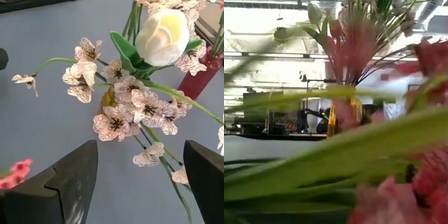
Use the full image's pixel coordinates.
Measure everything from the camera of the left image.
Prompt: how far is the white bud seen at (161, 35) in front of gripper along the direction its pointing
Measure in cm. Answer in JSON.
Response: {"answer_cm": 3.8}

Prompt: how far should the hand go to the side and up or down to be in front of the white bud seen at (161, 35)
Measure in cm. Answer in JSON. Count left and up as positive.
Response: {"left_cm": -1.3, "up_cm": 5.8}

